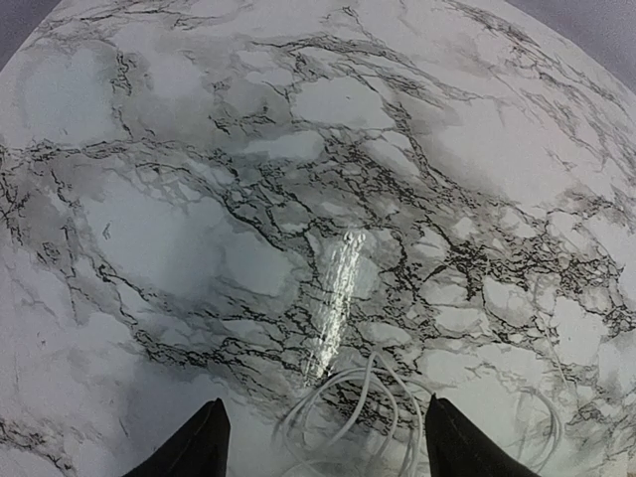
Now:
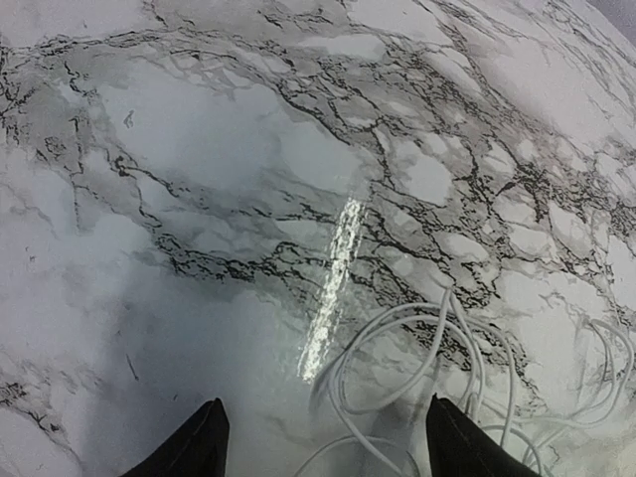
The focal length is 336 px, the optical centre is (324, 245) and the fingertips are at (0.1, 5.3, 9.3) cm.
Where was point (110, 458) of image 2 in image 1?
out of view
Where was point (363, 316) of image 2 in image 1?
[293, 394]
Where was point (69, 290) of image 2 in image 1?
[73, 368]
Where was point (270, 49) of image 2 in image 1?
[218, 158]
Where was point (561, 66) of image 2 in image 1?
[519, 122]
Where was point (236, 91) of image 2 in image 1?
[188, 205]
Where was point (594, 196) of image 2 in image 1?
[541, 260]
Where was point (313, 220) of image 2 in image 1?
[251, 319]
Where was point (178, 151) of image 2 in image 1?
[146, 262]
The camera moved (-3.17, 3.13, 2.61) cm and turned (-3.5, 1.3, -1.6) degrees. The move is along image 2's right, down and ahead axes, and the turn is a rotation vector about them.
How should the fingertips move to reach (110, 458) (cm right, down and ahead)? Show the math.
Same point in image 1: out of view, so can't triangulate
Depth by eye ≈ 8.5 cm
Right of the camera ≈ -7.5 cm
Down from the camera ≈ 7.5 cm
Offset = (right, down, depth) - fingertips = (-7.5, 7.5, 8.5) - (0.1, 5.3, 9.3) = (-7.6, 2.2, -0.8) cm
Would closing now pinch that exact spot? no
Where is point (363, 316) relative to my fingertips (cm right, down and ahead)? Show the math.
Same point in image 1: (293, 394)
Lens distortion: small
Without the rotation = (293, 394) rotated by (3.5, -1.3, 1.6) degrees = (282, 369)
Parallax in x = 282 - 363 = -81 px
Pixels from centre = 282 - 324 = -42 px
Depth = (focal length · move right - pixels from centre · move ahead) / parallax = (336 · (-3.17) - (-42) · 2.61) / (-81) = (-1065.12 - (-109.62)) / (-81) = -955.5 / (-81) = 11.8 cm
Right of the camera = (x - centre x) · depth / focal length = (363 - 324) · 11.8 / 336 = 1.4 cm
Down from the camera = (y - centre y) · depth / focal length = (316 - 245) · 11.8 / 336 = 2.5 cm
Offset = (right, down, depth) - fingertips = (1.4, 2.5, 11.8) - (0.1, 5.3, 9.3) = (1.3, -2.8, 2.5) cm
Would closing now pinch that exact spot? no
